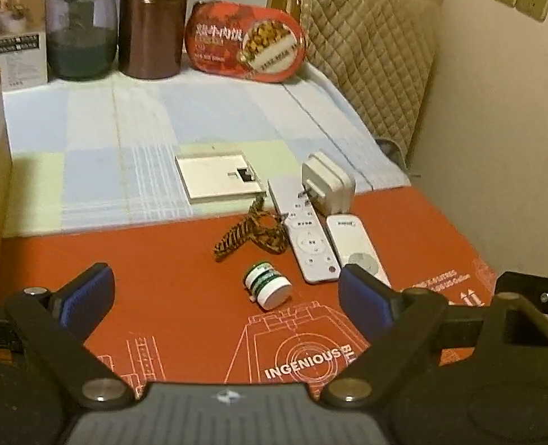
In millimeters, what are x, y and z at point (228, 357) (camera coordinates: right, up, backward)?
(-34, -107, -318)

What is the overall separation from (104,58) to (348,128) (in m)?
0.406

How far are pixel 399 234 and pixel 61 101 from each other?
1.635ft

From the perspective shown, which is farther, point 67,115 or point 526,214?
point 526,214

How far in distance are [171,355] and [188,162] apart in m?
0.258

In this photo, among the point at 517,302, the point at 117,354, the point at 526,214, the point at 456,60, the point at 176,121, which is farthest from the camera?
the point at 456,60

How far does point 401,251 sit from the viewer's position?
45.1 centimetres

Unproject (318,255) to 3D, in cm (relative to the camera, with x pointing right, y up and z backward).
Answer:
(4.4, -3.2, -40.9)

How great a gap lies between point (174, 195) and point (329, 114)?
0.325 metres

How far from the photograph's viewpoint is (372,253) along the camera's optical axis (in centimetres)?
42.0

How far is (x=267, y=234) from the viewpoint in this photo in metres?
0.426

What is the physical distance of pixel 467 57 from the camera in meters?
0.910

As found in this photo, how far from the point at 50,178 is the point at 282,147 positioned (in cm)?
30.2

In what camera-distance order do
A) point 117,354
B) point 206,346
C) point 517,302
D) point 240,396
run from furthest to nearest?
point 206,346, point 117,354, point 517,302, point 240,396

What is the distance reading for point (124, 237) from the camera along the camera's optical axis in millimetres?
386

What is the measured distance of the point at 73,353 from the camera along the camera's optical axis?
70 millimetres

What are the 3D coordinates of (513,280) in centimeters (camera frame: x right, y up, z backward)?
(13.5, -3.6, -20.7)

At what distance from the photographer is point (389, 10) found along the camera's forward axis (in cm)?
80.9

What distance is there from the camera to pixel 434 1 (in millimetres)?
910

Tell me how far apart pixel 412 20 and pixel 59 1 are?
745 mm

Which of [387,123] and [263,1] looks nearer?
[263,1]

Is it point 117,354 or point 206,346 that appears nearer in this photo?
point 117,354

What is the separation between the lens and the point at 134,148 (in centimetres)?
49.2
